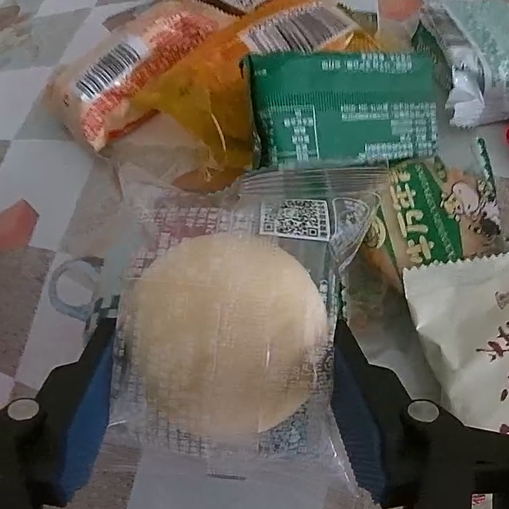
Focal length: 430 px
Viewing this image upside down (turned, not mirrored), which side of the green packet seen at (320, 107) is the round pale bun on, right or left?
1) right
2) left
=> 1) right
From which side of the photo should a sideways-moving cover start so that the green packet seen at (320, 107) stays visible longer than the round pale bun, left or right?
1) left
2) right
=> 1) left
